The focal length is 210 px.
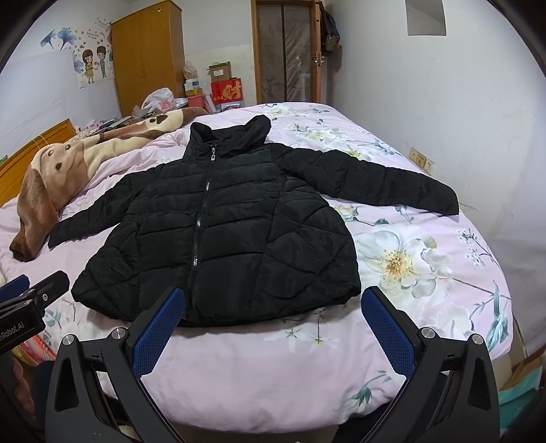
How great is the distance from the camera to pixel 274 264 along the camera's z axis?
0.29m

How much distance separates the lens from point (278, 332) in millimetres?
248

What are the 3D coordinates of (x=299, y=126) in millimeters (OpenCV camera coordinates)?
(120, -445, 831)

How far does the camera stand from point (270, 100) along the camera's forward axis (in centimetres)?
279.0

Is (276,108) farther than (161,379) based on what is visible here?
Yes

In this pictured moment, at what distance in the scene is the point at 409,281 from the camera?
277mm

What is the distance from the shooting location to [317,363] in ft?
0.69

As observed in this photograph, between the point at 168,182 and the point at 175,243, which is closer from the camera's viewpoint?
the point at 175,243

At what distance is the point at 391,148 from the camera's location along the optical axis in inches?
23.04

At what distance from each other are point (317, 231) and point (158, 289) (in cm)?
27.0

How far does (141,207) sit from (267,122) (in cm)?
44.2

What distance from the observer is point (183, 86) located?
2.05m

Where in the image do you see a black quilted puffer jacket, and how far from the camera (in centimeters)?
[222,239], 34.5 centimeters

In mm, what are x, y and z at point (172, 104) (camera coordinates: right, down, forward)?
(-1022, -1283, 1702)

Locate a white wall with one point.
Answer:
[460, 118]

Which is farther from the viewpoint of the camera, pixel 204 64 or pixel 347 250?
pixel 204 64

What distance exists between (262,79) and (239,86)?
0.49m

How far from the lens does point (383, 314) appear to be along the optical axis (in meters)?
0.08

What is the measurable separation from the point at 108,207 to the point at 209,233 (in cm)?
40.1
